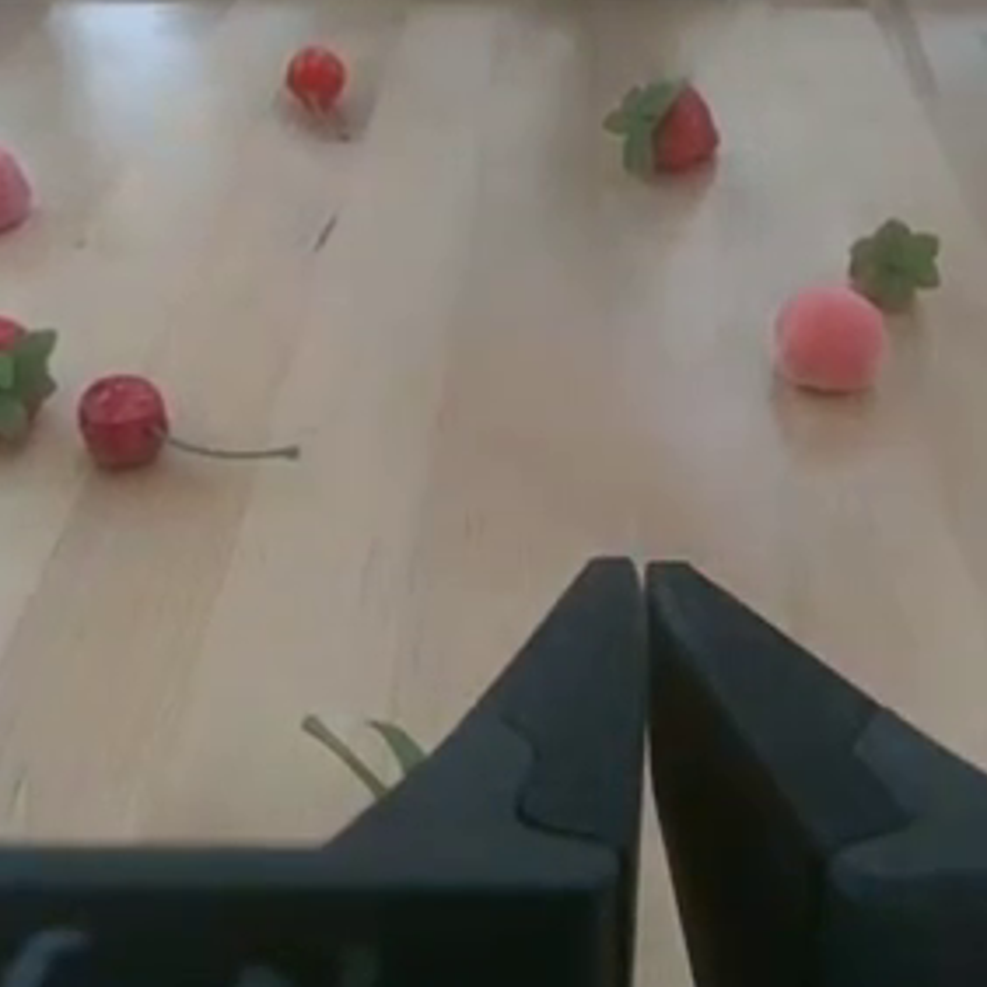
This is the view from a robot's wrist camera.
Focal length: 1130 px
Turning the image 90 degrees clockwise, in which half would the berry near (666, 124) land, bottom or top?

bottom

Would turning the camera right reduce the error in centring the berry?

yes

